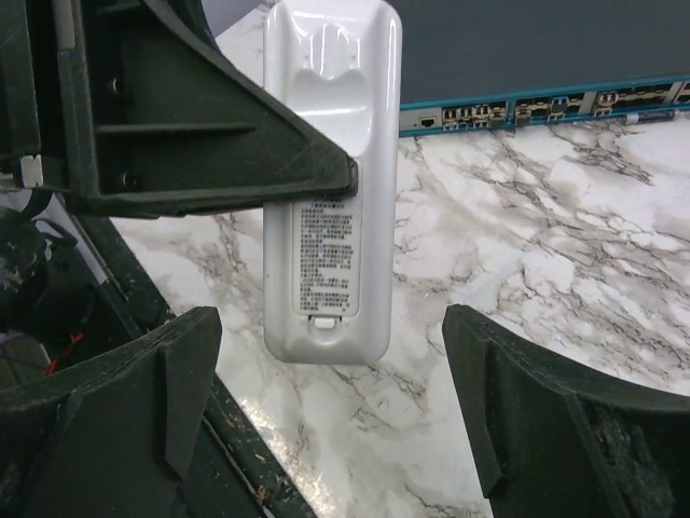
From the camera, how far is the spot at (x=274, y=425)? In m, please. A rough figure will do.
0.33 m

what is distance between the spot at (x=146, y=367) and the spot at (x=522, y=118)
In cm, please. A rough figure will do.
39 cm

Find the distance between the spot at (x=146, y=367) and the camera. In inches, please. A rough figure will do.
4 in

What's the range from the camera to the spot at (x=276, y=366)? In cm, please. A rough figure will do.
35 cm

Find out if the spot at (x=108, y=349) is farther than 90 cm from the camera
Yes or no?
No

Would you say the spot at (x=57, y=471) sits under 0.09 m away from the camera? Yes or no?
Yes

